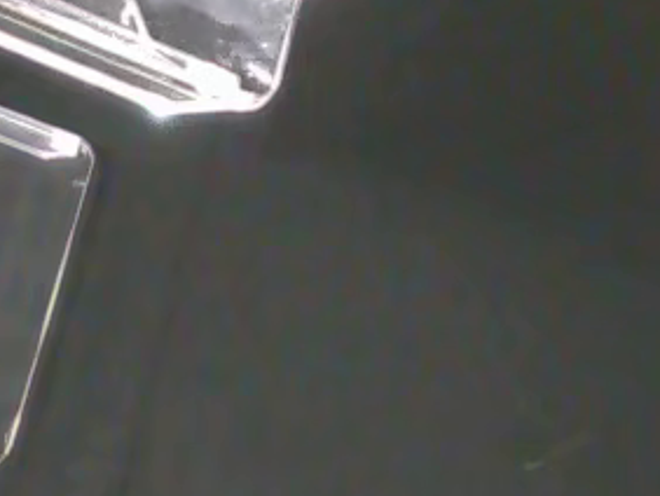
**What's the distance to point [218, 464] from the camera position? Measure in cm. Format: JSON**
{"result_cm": 38.3}

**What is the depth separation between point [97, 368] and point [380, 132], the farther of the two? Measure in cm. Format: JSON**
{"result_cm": 6.6}

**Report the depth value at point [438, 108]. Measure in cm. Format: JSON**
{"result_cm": 45.7}

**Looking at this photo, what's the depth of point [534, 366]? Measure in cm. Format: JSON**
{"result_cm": 43.7}

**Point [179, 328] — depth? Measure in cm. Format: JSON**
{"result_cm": 39.3}

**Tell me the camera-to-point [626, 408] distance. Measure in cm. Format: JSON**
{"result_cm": 44.6}

